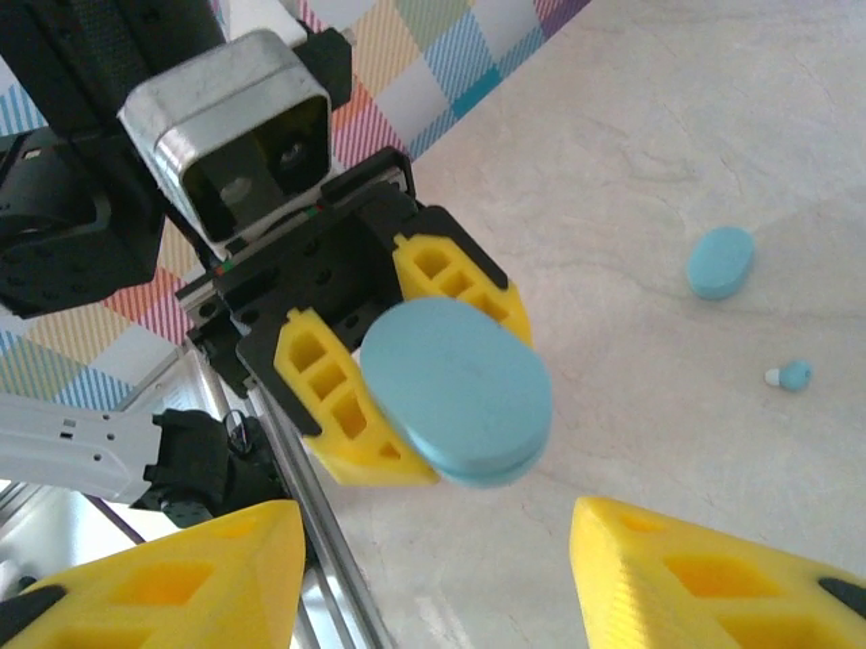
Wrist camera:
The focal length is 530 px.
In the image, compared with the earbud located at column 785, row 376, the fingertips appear lower.
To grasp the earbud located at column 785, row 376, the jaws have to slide right.
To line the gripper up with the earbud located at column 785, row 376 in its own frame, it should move 10 inches to the right and 5 inches down.
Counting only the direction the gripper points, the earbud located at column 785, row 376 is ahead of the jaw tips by 10 inches.
